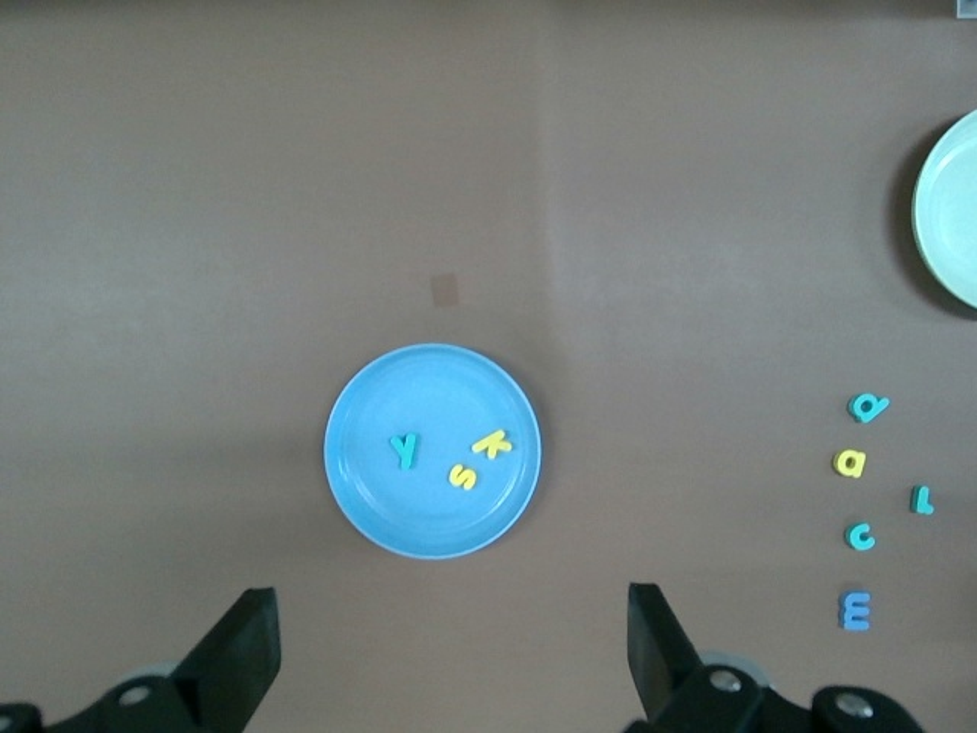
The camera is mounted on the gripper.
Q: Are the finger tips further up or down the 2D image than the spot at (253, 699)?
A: up
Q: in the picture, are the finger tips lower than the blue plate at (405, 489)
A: yes
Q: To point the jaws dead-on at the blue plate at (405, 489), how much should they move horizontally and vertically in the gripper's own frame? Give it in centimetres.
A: 7.3 left; 8.1 down
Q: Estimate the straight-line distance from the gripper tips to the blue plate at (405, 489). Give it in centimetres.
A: 40.3
